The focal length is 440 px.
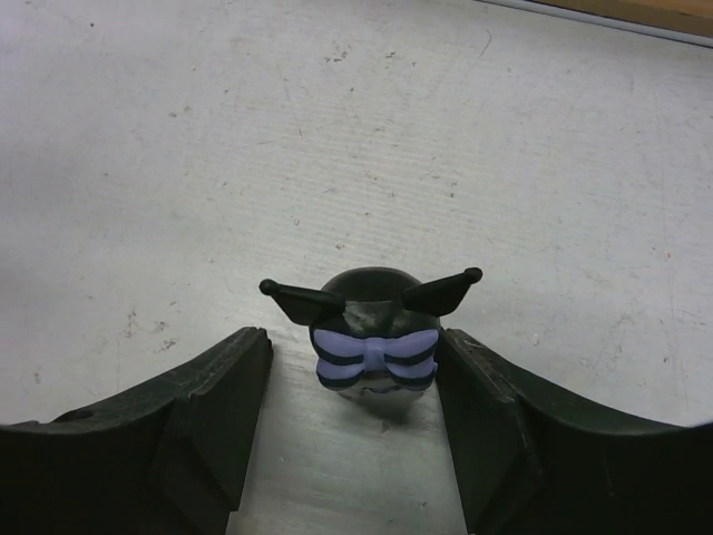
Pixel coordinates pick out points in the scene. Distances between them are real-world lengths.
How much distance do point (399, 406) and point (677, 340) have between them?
0.320 feet

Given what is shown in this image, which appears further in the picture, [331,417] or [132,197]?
[132,197]

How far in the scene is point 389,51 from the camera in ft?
0.692

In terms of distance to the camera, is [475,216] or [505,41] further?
[505,41]

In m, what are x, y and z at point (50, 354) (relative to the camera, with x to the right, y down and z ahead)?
(-0.108, 0.032, 0.155)

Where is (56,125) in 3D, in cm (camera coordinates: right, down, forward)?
(-13.8, -6.5, 20.0)

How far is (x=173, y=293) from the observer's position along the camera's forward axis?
0.163 meters

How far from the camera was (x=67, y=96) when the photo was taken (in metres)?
0.208

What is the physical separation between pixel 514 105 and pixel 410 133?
0.160 ft

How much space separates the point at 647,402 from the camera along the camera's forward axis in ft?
0.457

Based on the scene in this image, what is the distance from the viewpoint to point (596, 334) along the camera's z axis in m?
0.149

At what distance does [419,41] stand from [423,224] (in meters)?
0.103

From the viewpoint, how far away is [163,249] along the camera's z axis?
171 mm

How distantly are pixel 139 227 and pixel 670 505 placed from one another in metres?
0.181

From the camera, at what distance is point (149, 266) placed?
0.168m

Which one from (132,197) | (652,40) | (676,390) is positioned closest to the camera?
(676,390)

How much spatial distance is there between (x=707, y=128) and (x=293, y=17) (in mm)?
198

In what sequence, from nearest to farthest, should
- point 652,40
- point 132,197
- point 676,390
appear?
point 676,390
point 132,197
point 652,40

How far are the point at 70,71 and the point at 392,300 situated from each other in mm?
211

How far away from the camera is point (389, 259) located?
165mm

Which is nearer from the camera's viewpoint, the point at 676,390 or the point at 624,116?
the point at 676,390

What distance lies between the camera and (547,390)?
0.092 meters

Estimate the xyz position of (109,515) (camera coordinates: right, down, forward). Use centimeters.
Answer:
(-3.3, 3.4, 5.9)
